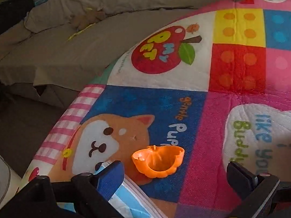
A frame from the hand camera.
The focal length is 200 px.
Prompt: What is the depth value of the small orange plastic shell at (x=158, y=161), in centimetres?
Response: 22.6

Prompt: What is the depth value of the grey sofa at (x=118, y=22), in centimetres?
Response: 100.9

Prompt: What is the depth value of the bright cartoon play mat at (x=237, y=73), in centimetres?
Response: 32.6

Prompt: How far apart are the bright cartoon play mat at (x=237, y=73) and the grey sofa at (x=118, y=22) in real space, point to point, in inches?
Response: 36.1

